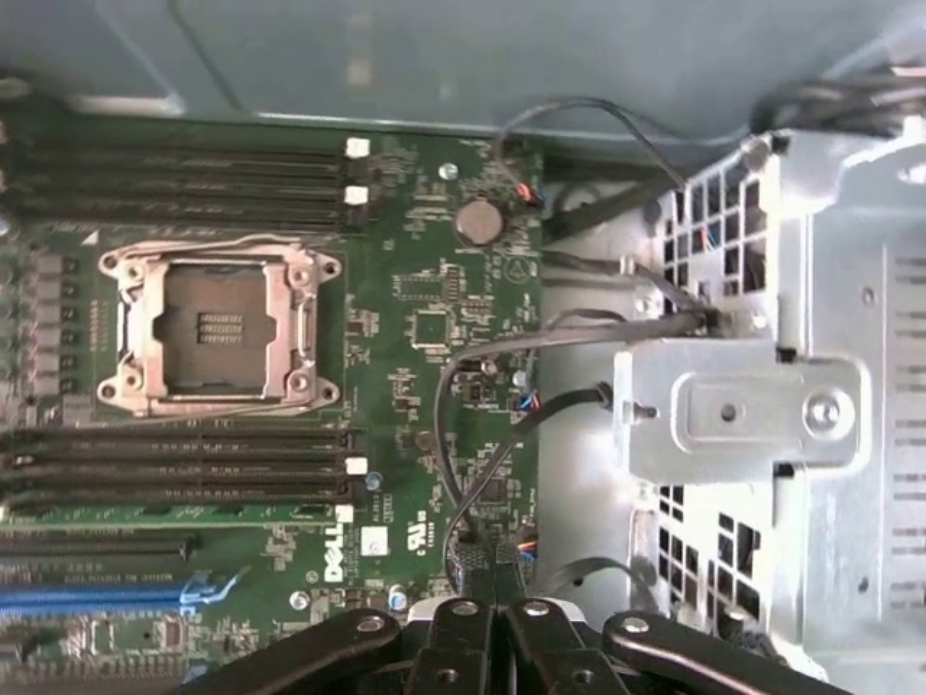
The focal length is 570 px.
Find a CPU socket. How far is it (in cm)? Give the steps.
Pixel: (217, 314)
Edges: (119, 325), (316, 325)
Size in the image = 316 - 119 = 197 px
Actual size ≈ 8.3 cm
Distance = focal length · actual size / size in the image = 570 · 8.3 / 197 = 24.0 cm
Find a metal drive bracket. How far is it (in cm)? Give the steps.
Pixel: (709, 411)
Edges: (615, 411), (870, 411)
Size in the image = 870 - 615 = 255 px
Actual size ≈ 9.1 cm
Distance = focal length · actual size / size in the image = 570 · 9.1 / 255 = 20.3 cm
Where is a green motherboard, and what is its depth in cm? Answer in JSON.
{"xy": [420, 239], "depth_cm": 26.0}
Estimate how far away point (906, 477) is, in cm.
19.9
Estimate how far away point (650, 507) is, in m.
0.288
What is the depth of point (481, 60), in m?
0.199
